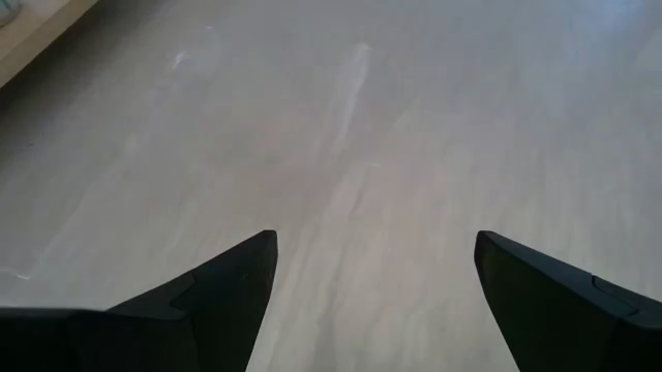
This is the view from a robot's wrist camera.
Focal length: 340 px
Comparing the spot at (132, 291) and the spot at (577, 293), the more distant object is the spot at (132, 291).
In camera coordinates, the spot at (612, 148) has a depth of 0.179 m.
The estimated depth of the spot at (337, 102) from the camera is 0.221 m.
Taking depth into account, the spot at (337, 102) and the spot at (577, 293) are 0.181 m apart.
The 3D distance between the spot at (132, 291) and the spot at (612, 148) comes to 0.265 m.
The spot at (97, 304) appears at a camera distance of 0.169 m.
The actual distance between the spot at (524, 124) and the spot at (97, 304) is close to 0.253 m.
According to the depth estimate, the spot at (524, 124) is 0.194 m from the camera.
